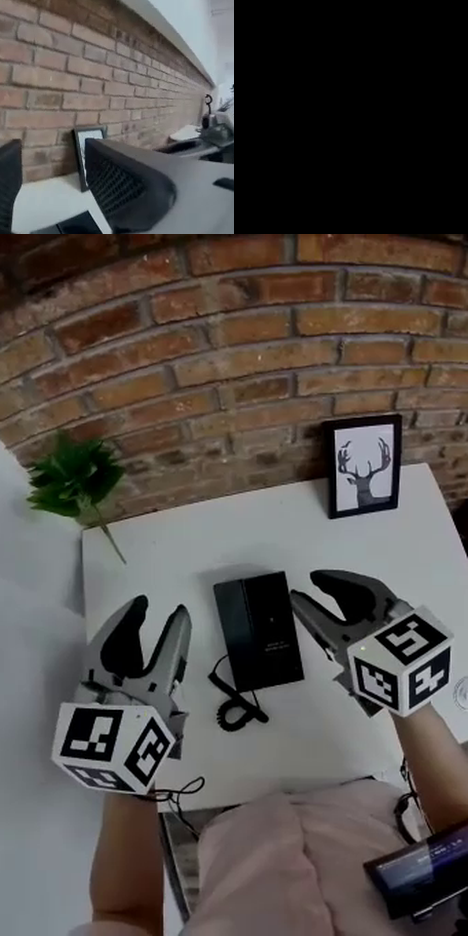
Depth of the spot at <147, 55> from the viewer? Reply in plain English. Maybe 85.7 centimetres.
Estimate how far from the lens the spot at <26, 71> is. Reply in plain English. Around 33.9 centimetres.
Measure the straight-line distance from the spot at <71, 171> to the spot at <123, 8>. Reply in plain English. I get 71.6 centimetres.
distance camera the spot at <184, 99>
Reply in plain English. 169.6 centimetres or so.
